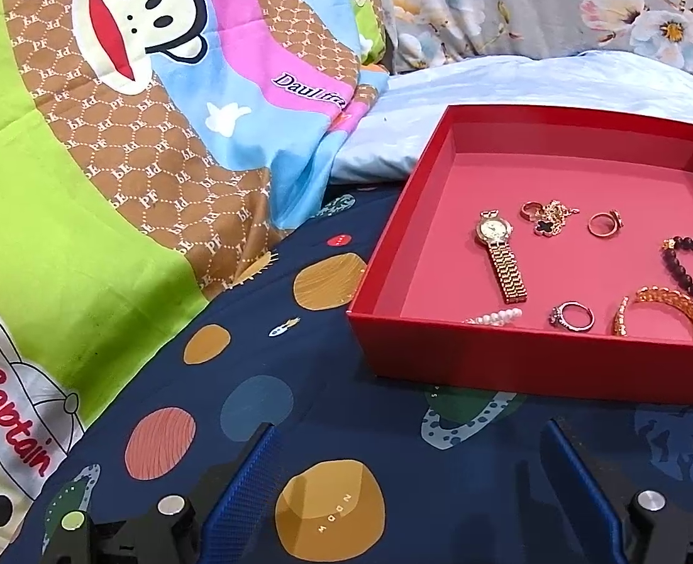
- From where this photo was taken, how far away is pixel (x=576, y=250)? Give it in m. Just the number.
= 0.208
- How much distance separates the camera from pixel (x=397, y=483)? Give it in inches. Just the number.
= 5.3
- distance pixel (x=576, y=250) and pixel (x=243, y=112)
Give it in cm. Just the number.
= 38.9
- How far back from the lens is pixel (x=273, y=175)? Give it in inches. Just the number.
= 13.9
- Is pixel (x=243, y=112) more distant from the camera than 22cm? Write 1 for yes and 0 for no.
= 1
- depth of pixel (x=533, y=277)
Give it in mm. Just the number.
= 202
